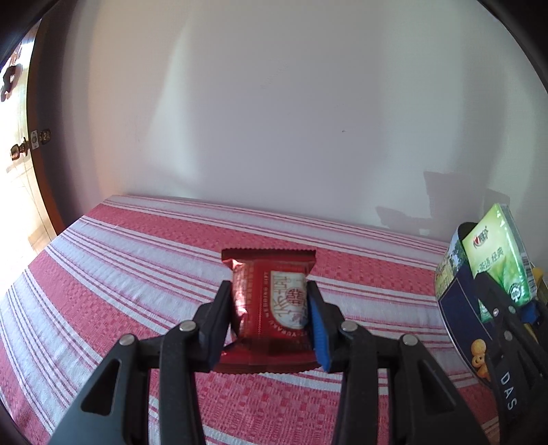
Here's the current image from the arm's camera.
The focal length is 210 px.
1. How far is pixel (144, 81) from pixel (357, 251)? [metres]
0.466 metres
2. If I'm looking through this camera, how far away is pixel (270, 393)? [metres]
About 0.124 metres.
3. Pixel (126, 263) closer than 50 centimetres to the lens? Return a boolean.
True
